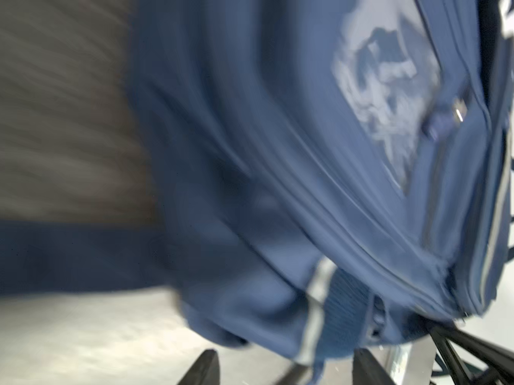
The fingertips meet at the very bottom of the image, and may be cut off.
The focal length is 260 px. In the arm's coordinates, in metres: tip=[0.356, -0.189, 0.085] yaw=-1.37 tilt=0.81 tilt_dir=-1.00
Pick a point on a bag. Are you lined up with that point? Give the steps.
Bag: pixel (324, 115)
Spot straight below the gripper: (190, 301)
Gap right in the image ≈ 0.015 m
Gap up in the image ≈ 0.084 m
Image right, in the arm's axes = (cos(yaw), sin(yaw)) = (cos(-1.37), sin(-1.37)) = (0.199, -0.980)
Image up, in the arm's axes = (-sin(yaw), cos(yaw)) = (0.980, 0.199)
Move = gap right × image right + gap up × image up = 0.015 × (0.199, -0.980) + 0.084 × (0.980, 0.199) = (0.085, 0.002) m
Target = tip + move = (0.356, -0.189) + (0.085, 0.002) = (0.441, -0.187) m
Length of the move = √(0.085² + 0.002²) = 0.085 m
Lined up (within 0.02 m)? 0.085 ≥ 0.02, so no
